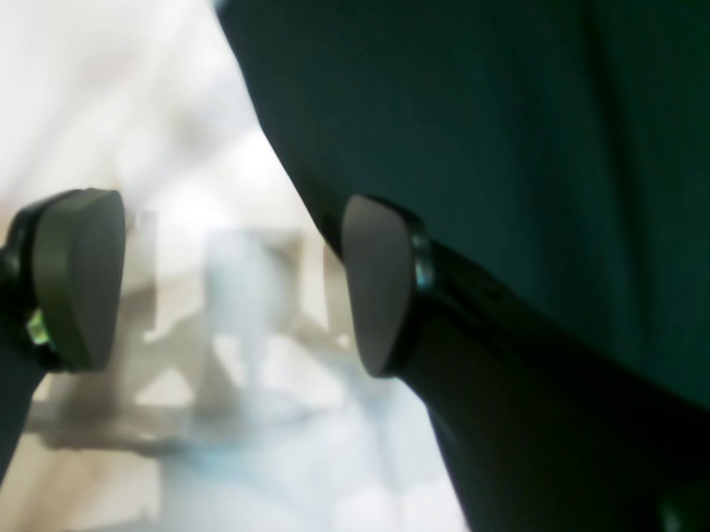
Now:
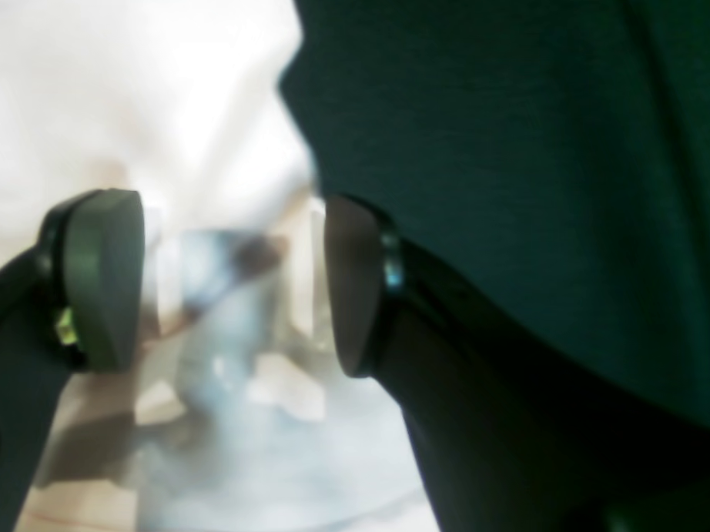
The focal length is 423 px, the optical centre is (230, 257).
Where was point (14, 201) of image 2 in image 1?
out of view
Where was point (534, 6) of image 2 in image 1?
out of view
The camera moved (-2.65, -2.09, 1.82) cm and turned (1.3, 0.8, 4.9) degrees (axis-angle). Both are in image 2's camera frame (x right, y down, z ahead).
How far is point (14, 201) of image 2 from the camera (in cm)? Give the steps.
In image 1: out of view, so can't triangulate
Depth ≈ 14.2 cm
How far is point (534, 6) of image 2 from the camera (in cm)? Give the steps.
In image 1: out of view, so can't triangulate
Depth ≈ 14.0 cm
